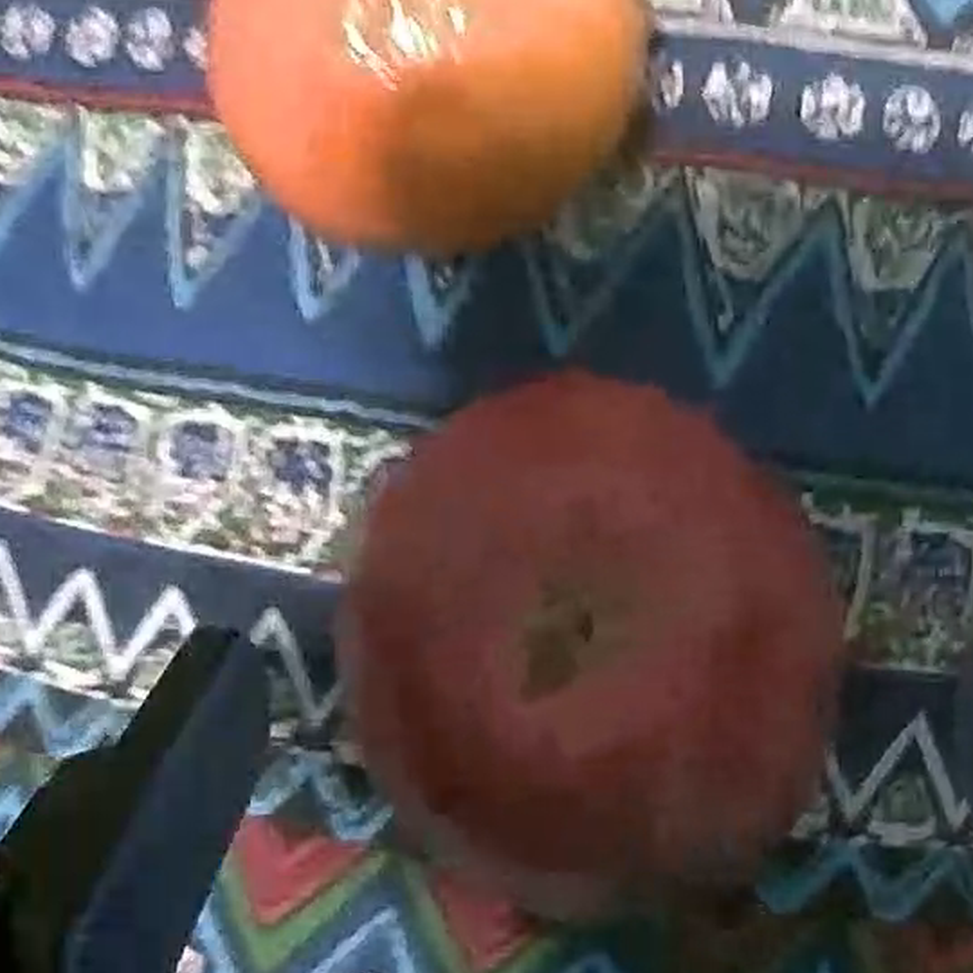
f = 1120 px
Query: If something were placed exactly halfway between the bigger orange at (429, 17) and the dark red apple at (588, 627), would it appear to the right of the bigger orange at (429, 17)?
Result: Yes.
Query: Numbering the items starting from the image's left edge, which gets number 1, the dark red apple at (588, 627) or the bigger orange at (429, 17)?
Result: The bigger orange.
